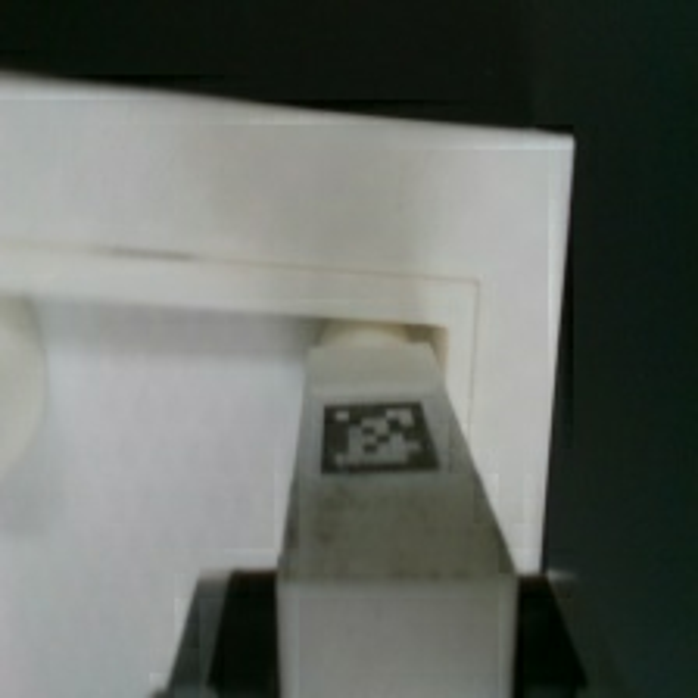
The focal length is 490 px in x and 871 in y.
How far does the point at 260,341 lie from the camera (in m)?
0.150

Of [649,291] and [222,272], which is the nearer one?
[222,272]

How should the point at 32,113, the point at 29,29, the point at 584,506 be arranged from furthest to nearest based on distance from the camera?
the point at 584,506 > the point at 29,29 > the point at 32,113

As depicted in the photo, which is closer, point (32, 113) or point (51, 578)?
point (32, 113)

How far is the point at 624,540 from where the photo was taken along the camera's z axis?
0.533 ft

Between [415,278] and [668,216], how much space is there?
0.272ft

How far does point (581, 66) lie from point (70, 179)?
0.135 meters

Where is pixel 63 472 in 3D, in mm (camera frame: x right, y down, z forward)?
(-92, 23, 156)

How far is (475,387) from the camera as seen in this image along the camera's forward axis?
125mm

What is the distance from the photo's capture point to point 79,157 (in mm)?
116

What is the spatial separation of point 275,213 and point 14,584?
121mm

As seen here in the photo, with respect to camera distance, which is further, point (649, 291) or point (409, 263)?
point (649, 291)

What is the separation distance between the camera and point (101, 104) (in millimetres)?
113

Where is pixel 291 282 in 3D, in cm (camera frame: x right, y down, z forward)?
(-1.5, -0.8, 12.1)

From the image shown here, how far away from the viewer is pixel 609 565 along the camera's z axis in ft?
0.538

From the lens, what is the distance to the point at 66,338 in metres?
0.150

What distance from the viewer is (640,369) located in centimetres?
15.3

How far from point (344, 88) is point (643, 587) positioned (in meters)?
0.134

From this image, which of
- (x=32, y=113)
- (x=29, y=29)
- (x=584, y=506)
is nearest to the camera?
(x=32, y=113)

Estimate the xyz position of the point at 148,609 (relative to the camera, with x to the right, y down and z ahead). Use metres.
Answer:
(-0.068, 0.050, 0.164)

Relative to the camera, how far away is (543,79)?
0.459ft

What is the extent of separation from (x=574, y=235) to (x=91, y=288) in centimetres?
13.3

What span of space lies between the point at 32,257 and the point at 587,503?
0.164m
